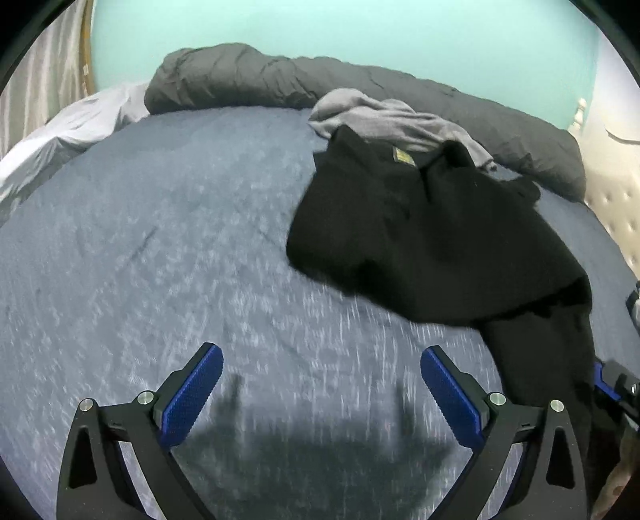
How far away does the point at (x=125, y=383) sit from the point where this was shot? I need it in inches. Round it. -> Around 5 inches
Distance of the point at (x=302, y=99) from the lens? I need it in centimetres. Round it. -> Around 59 centimetres
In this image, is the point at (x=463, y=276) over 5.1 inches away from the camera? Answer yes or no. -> Yes
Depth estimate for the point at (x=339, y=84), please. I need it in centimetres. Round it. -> Around 56 centimetres
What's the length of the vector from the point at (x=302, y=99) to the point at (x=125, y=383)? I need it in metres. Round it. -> Around 0.76 metres
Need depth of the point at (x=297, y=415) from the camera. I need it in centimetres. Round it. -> Around 13 centimetres
